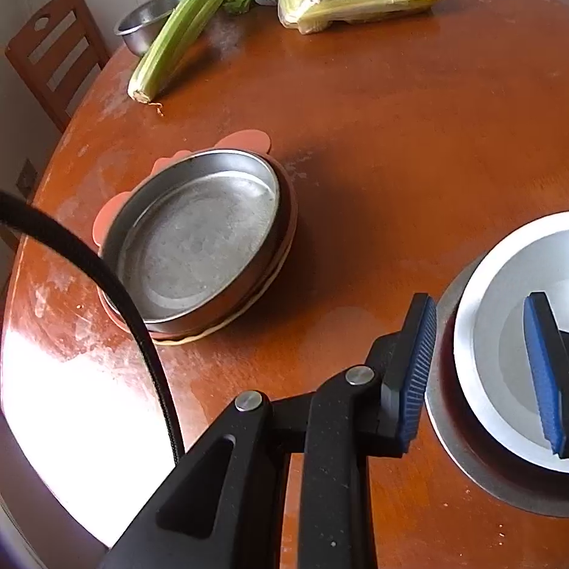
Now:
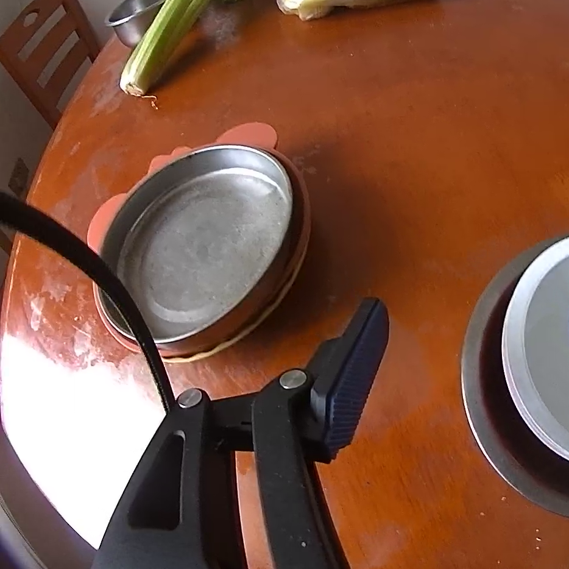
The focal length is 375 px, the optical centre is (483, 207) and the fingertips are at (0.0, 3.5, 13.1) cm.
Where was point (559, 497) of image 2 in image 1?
[521, 492]
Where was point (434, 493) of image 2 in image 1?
[399, 480]
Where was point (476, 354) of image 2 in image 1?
[437, 349]
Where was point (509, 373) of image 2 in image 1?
[459, 367]
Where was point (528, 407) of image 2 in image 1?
[476, 402]
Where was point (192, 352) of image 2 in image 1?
[181, 335]
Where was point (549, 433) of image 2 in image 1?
[496, 428]
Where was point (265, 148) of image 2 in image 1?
[259, 153]
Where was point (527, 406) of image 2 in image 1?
[475, 401]
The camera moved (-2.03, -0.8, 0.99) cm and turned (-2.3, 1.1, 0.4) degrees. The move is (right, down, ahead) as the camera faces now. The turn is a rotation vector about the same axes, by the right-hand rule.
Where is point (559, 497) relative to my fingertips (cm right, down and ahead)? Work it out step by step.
Same point in image 1: (521, 492)
Lens distortion: too large to triangulate
Estimated depth ≈ 11.3 cm
Right of the camera ≈ 3.0 cm
Down from the camera ≈ 11.4 cm
Offset = (right, down, depth) - fingertips = (3.0, 11.4, 11.3) - (0.0, 3.5, 13.1) = (3.0, 7.9, -1.8) cm
Between the fingers? no
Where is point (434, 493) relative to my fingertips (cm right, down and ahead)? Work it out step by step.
Same point in image 1: (399, 480)
Lens distortion: too large to triangulate
Estimated depth ≈ 14.2 cm
Right of the camera ≈ -2.4 cm
Down from the camera ≈ 13.9 cm
Offset = (right, down, depth) - fingertips = (-2.4, 13.9, 14.2) - (0.0, 3.5, 13.1) = (-2.4, 10.4, 1.1) cm
Between the fingers? no
